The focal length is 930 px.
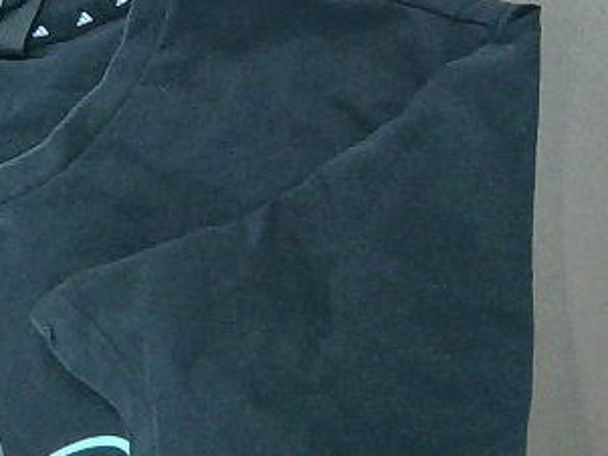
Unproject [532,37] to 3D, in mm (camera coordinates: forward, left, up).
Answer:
(324, -77, 65)

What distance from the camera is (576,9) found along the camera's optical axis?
330 mm

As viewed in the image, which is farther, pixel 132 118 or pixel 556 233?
pixel 132 118

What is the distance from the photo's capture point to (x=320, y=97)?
1.133 feet

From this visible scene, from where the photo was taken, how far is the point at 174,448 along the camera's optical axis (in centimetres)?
30.1

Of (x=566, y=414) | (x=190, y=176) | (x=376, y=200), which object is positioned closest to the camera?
(x=566, y=414)

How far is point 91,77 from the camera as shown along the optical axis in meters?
0.37

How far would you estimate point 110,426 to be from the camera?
340mm

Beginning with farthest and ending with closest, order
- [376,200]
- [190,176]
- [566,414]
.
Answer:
[190,176] → [376,200] → [566,414]

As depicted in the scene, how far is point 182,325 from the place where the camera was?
307 millimetres

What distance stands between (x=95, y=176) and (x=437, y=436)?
0.523ft

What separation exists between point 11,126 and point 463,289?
0.633 ft

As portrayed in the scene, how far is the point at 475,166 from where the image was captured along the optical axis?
12.63 inches

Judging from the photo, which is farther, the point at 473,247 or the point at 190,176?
the point at 190,176

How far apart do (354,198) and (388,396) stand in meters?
0.07

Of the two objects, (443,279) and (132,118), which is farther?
(132,118)

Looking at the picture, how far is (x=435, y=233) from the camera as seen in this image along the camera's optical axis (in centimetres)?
32.0

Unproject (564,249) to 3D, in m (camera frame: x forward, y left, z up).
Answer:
(0.316, -0.084, -0.007)

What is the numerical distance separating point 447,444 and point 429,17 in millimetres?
147

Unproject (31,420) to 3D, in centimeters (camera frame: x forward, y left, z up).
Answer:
(34.8, 10.3, -7.3)

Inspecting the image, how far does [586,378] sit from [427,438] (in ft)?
0.18

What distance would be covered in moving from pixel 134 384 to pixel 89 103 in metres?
0.12

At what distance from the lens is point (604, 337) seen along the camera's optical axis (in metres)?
0.31
